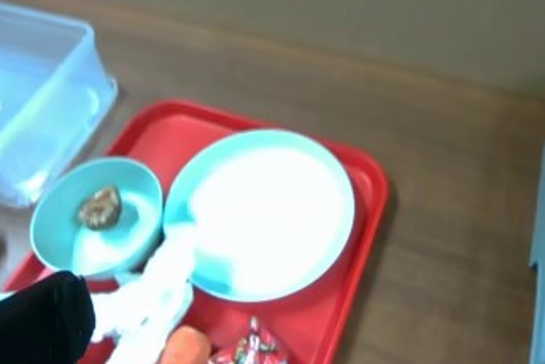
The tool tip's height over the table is 0.375 m.
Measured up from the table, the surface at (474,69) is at 0.022 m.
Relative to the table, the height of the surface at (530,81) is 0.022 m.
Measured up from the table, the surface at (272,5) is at 0.058 m.
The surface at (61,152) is 0.017 m above the table.
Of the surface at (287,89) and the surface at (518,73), the surface at (518,73) is higher.
